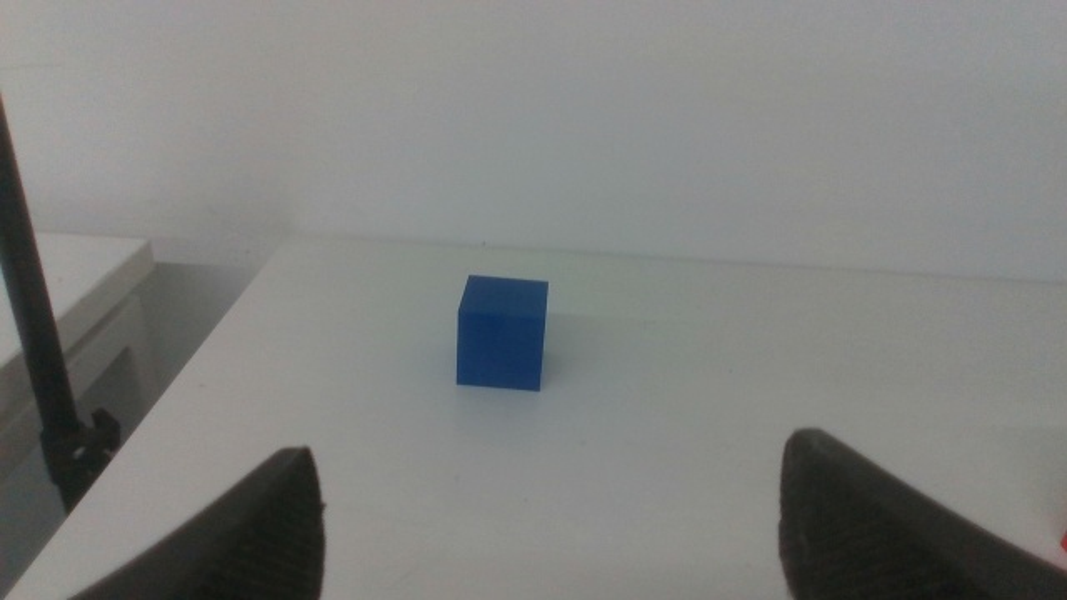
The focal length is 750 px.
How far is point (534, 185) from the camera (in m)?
0.620
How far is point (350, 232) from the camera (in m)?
0.646
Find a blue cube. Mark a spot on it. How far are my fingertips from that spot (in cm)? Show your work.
Where the fingertips would meet: at (557, 496), depth ≈ 11.9 cm
Blue cube: at (502, 334), depth ≈ 44.1 cm
Forward = object depth - fingertip depth = 44.1 - 11.9 = 32.2 cm
Right of the fingertips ≈ -2.1 cm
Down from the fingertips ≈ -1.1 cm
Straight-line distance = sqrt(forward^2 + right^2 + down^2) = sqrt(32.2^2 + (-2.1)^2 + (-1.1)^2) = 32.3 cm
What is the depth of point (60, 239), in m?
0.609
